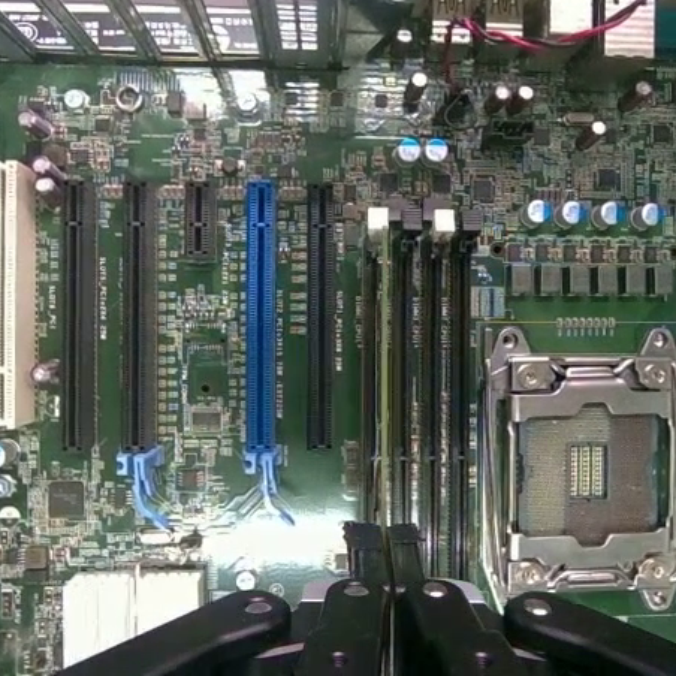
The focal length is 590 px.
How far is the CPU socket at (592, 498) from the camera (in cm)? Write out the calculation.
Real size ≈ 8.4 cm
Endpoints: (592, 355), (592, 588)
Size in pixels = 588 − 355 = 233 px
Distance = focal length × real size / size in pixels = 590 × 8.4 / 233 = 21.3 cm
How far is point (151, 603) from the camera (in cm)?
19.7
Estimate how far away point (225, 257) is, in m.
0.206
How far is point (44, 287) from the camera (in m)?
0.201
